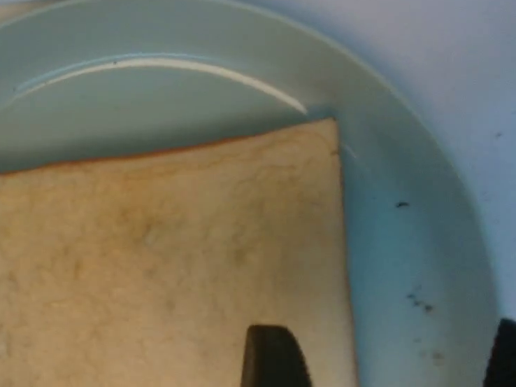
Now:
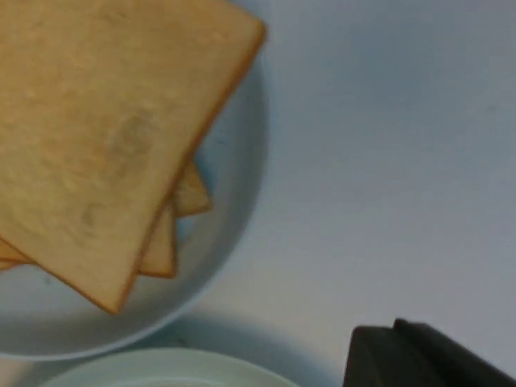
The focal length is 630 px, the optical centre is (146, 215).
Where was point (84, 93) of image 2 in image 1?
out of view
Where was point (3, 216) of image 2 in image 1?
out of view
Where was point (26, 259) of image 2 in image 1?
out of view
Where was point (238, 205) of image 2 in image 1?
out of view
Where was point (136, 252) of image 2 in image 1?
out of view
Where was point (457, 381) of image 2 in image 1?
on the gripper
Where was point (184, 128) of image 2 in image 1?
out of view
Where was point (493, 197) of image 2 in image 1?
out of view
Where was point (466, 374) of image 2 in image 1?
on the gripper
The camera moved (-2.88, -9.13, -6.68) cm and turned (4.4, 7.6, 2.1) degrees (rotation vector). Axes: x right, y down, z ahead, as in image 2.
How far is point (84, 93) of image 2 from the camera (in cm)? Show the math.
In image 1: out of view, so can't triangulate
Depth by eye ~ 22.8 cm
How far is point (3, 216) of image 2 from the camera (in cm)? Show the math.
In image 1: out of view, so can't triangulate
Depth by eye ~ 22.1 cm
